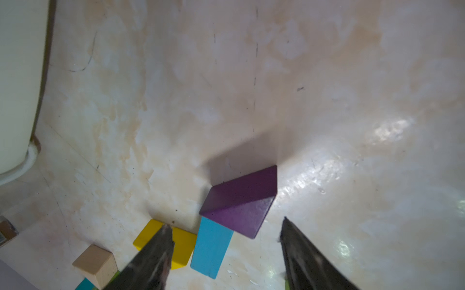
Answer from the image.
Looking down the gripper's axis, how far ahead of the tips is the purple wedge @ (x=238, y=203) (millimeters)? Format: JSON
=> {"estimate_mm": 16}
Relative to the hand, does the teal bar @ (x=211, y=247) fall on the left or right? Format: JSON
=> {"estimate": "left"}
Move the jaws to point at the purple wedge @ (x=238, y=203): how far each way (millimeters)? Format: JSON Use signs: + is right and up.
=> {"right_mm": 6, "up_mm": 6}
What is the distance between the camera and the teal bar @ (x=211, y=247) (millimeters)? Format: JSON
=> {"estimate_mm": 152}
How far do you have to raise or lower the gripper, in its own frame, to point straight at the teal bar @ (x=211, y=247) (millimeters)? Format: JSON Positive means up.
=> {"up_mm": -62}
